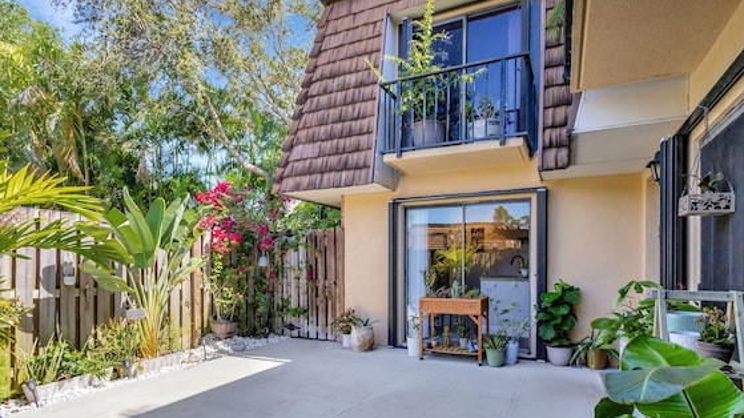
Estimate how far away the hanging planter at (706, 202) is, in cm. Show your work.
Edges: (678, 205), (735, 202)
Actual size ≈ 37.2 cm
Size in pixels = √((735 − 678)² + (205 − 202)²) = 57 px
Focal length ≈ 400 px
Depth = focal length × actual size ÷ size in pixels = 400 × 37.2 ÷ 57 = 261.1 cm
